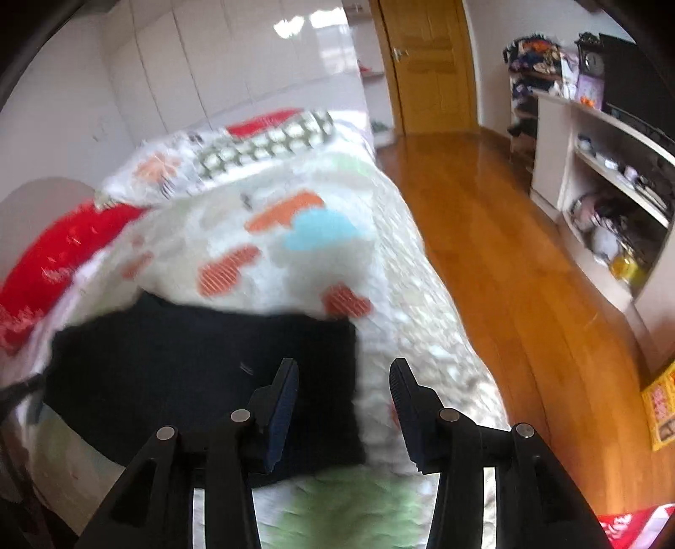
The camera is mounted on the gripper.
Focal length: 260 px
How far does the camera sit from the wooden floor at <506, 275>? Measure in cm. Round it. 85 cm or so.
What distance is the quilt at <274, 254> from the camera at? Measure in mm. 293 mm or so.
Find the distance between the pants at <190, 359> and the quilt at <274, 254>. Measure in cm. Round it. My estimate is 15 cm.
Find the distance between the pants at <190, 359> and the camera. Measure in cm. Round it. Roughly 20 cm.
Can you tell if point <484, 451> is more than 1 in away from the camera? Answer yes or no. Yes
